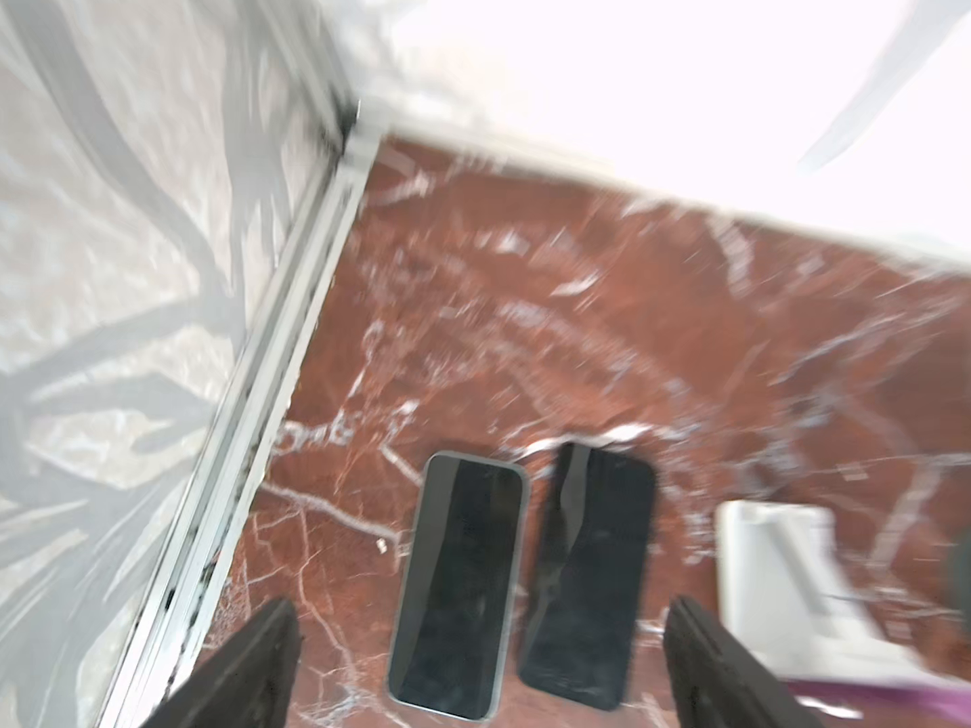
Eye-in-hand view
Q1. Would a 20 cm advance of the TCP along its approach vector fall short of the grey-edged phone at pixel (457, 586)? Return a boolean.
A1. false

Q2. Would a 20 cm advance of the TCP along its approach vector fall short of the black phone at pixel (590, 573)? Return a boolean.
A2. false

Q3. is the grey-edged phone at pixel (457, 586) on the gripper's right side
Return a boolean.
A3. false

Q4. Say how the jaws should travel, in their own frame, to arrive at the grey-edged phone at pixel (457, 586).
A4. 1.4 cm to the left, 16.8 cm down, 14.6 cm forward

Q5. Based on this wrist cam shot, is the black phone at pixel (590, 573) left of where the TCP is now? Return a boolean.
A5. false

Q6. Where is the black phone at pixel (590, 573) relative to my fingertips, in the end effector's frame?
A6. 7.3 cm to the right, 16.0 cm down, 14.8 cm forward

